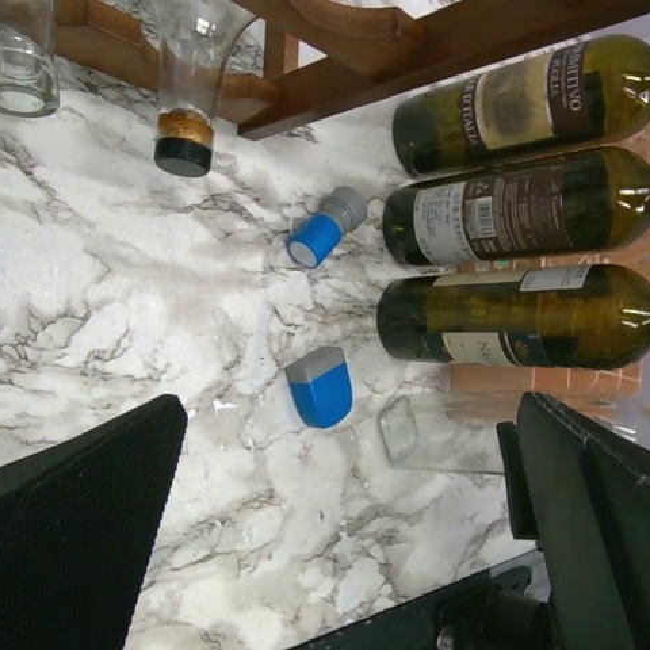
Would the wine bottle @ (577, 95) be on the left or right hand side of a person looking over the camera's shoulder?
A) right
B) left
A)
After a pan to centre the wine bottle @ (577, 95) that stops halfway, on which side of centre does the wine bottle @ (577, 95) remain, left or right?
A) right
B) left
A)
